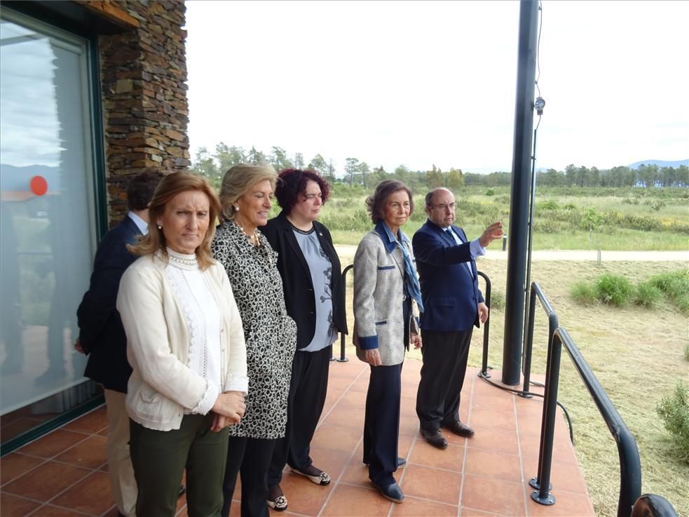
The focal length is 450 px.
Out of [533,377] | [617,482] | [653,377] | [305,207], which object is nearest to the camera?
[305,207]

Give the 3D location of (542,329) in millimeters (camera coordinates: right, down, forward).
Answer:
(3454, 1237, 7898)

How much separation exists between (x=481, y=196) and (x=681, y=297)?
6.03 metres

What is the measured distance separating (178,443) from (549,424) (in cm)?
162

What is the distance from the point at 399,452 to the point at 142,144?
2.49 metres

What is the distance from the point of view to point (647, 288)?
24.3 feet

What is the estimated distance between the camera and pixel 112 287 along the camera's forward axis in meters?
1.68

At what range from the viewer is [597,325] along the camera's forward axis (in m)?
7.40

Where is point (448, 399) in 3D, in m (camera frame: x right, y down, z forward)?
(0.64, 0.86, 2.76)

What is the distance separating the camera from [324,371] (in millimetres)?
2102

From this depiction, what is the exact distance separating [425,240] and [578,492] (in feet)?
4.73

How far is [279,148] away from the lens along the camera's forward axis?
38.8ft

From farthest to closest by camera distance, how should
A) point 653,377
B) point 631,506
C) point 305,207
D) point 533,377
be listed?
point 653,377 > point 533,377 > point 305,207 > point 631,506

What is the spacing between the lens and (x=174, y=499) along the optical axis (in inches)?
52.3

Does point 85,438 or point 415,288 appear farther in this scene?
point 85,438

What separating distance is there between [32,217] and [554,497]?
126 inches

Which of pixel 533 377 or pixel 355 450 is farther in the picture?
pixel 533 377

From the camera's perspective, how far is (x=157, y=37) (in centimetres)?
311

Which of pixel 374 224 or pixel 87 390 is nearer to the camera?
pixel 374 224

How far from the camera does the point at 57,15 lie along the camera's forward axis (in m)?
2.69

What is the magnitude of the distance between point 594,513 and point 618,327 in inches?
238

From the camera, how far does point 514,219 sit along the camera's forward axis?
329 cm

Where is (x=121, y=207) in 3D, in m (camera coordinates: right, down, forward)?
(-1.52, -0.34, 3.08)
